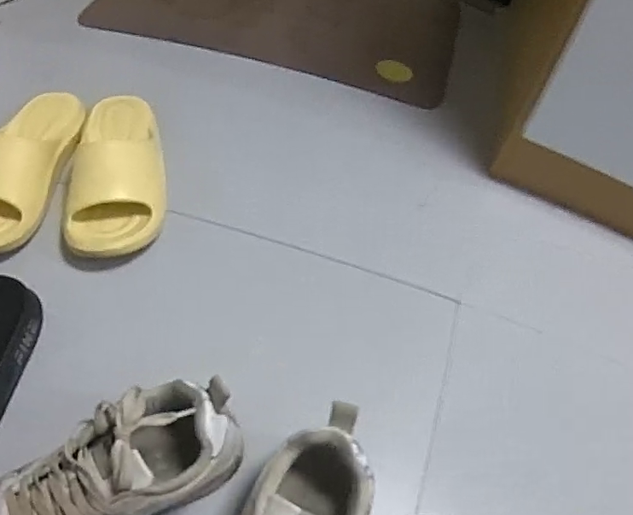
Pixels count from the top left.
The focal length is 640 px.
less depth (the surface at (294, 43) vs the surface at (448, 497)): surface at (448, 497)
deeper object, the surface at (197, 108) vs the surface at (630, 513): surface at (197, 108)
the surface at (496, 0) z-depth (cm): 110.8
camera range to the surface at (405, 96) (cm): 89.6
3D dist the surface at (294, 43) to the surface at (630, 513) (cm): 78.5
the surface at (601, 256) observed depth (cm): 78.4
